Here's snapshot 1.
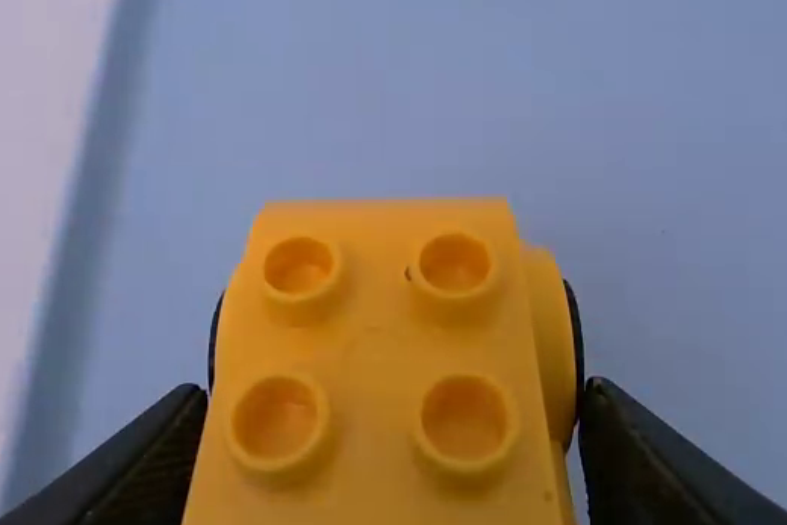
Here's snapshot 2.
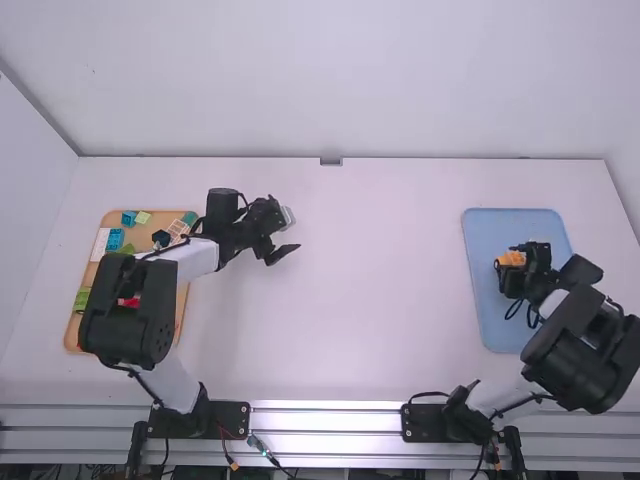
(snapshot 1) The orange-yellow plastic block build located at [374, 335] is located 2.8cm from the end effector's fingertips.
